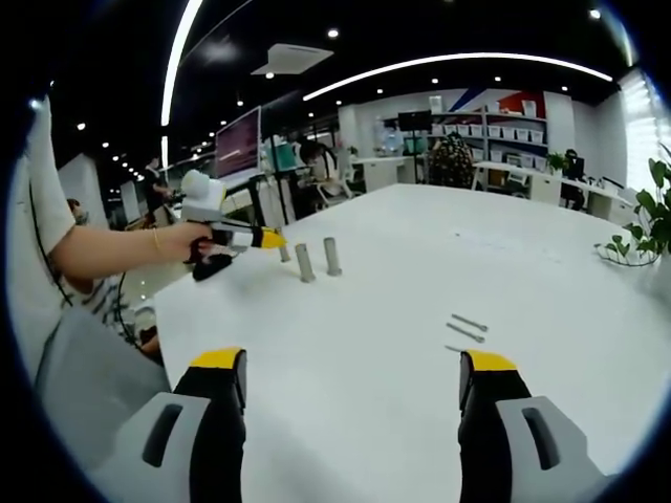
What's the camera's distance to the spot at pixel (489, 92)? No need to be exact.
around 132 in
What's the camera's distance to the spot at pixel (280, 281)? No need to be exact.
around 15 in
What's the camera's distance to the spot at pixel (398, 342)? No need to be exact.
around 9 in
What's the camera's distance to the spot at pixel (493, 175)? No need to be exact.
around 151 in
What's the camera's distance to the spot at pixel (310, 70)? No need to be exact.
around 129 in
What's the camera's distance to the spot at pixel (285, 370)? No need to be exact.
around 8 in
